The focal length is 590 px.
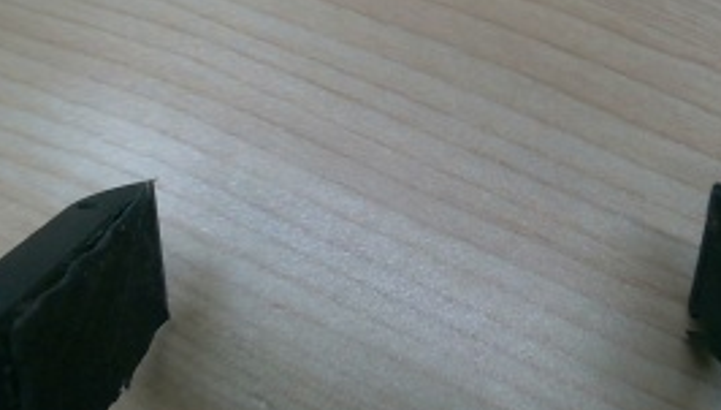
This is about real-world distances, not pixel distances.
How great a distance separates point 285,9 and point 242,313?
0.208 ft

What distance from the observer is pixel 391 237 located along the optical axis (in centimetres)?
10.6

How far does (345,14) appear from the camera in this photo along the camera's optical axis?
4.79 inches

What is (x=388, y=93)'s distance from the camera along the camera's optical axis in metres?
0.115

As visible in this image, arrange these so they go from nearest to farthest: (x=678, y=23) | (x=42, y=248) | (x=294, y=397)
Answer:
1. (x=42, y=248)
2. (x=294, y=397)
3. (x=678, y=23)

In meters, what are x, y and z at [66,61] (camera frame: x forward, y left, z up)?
(0.121, 0.061, 0.030)

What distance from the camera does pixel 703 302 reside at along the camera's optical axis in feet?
0.307

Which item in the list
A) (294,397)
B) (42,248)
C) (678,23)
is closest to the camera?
(42,248)

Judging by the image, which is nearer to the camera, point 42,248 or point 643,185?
point 42,248

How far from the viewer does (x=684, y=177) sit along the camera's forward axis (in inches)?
4.20

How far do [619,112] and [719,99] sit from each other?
2.0 centimetres

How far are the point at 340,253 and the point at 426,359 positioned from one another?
0.076 ft

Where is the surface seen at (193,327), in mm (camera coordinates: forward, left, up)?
(102, 28, -21)

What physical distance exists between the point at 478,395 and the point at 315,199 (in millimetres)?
43

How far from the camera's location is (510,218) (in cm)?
10.6

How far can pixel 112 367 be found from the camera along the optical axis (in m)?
0.074

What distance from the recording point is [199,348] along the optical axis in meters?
0.101

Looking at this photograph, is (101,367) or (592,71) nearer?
(101,367)

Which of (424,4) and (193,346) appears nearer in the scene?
(193,346)

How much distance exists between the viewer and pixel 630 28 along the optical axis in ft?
0.386

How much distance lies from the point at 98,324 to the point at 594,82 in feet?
0.316

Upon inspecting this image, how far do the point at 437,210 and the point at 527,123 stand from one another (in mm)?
25

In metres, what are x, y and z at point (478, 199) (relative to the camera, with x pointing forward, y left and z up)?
(0.107, -0.022, 0.001)
